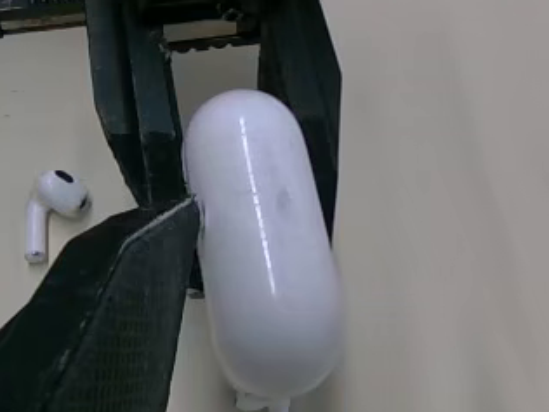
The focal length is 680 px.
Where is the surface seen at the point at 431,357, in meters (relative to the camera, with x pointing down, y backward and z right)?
(0.052, -0.235, 0.055)

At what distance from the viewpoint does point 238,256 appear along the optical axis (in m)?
0.11

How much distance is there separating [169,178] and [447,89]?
18.9 cm

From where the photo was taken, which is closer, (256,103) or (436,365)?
(256,103)

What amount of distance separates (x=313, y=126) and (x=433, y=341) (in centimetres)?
13.4

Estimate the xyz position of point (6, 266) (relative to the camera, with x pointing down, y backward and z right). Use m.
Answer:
(0.018, -0.226, -0.082)

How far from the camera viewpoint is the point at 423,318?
0.788ft

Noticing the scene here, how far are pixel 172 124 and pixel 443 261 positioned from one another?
15.2 cm

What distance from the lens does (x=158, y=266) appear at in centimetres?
8.9

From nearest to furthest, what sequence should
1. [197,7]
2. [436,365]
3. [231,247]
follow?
[231,247]
[197,7]
[436,365]

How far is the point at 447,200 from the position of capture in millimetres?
261

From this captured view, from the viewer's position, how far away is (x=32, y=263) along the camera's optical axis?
227mm

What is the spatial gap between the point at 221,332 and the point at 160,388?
0.056ft

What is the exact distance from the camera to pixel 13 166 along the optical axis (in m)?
0.24

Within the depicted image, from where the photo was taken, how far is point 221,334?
0.11 meters

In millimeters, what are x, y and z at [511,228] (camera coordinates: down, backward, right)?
(9, -260, 94)

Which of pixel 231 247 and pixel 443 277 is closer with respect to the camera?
pixel 231 247

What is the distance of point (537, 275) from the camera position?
25.4 centimetres

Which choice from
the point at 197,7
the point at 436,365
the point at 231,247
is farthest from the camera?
the point at 436,365

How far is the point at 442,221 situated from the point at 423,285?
1.09 inches

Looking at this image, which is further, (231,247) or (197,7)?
(197,7)

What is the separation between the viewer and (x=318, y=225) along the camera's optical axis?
4.53 inches

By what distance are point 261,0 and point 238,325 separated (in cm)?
8.5
